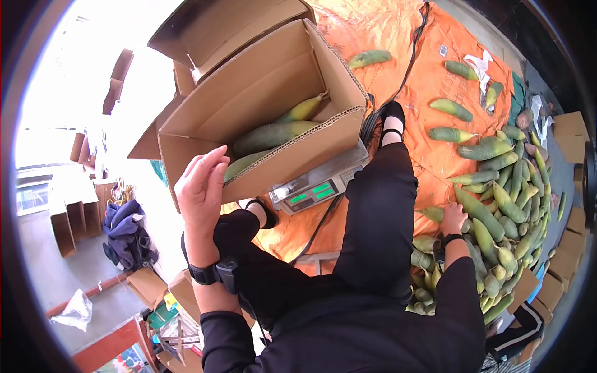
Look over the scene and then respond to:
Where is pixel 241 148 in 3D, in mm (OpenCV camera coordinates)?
(-182, -104, 500)

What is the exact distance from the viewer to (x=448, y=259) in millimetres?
342

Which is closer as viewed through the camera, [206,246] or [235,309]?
[206,246]

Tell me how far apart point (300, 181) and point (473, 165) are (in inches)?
28.36

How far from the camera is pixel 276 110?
18.67 inches

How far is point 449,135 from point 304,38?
61.1 centimetres

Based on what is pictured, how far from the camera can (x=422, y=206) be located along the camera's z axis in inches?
24.72

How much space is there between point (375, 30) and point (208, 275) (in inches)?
39.38

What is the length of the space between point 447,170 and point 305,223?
1.962 feet

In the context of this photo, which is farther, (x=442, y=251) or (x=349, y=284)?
(x=442, y=251)

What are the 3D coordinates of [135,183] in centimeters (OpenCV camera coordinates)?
(-133.8, -2.2, 103.7)

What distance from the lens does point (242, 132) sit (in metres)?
0.479

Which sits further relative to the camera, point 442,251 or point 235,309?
point 442,251

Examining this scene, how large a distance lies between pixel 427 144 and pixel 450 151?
0.121m

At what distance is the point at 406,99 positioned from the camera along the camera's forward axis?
61.8cm

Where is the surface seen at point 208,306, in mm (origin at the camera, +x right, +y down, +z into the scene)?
(-173, 211, 254)

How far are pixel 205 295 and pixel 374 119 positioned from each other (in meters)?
0.696

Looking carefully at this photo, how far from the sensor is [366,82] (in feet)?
2.059

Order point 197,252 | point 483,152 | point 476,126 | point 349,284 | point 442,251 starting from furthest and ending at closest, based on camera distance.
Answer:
point 476,126 → point 483,152 → point 442,251 → point 349,284 → point 197,252

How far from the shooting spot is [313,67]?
368 mm

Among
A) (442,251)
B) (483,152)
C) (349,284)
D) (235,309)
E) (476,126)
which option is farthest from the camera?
(476,126)

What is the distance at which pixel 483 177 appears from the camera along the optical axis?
1.658 feet

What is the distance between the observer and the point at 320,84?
45.4 centimetres
